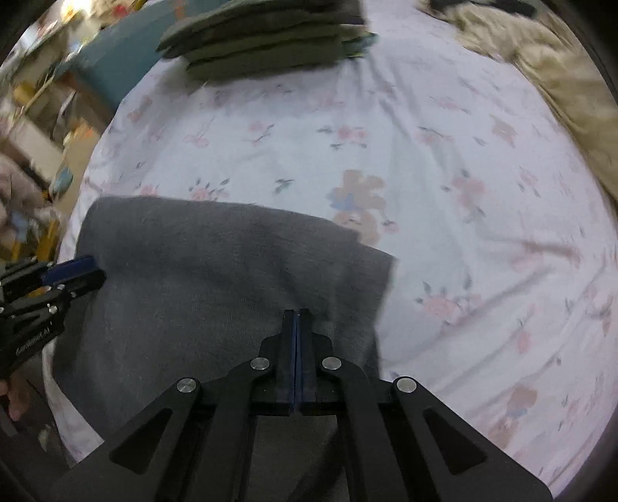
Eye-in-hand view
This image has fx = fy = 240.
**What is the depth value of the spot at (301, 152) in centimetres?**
21.9 centimeters.

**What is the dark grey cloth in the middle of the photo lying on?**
It is lying on a white sheet with a floral pattern.

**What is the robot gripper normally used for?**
It is used for gripping and moving objects.

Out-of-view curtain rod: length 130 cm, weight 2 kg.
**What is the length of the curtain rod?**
130 cm

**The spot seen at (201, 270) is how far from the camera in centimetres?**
15.3 centimeters.

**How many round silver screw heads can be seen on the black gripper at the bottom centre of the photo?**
Four

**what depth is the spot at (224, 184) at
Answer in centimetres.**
21.8 centimeters.

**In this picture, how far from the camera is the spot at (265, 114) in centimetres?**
24.8 centimeters.

